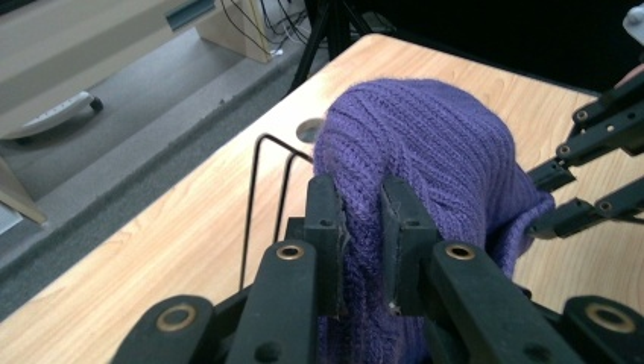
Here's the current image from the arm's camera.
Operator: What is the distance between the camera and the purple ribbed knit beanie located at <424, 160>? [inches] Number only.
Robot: 4.6
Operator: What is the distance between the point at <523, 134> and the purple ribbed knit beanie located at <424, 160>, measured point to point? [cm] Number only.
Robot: 35.9
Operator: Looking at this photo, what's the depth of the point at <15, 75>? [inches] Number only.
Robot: 38.4
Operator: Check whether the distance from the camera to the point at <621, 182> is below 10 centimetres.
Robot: No
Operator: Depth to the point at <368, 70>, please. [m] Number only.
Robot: 0.521
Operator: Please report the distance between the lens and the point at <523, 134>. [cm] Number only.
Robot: 40.2
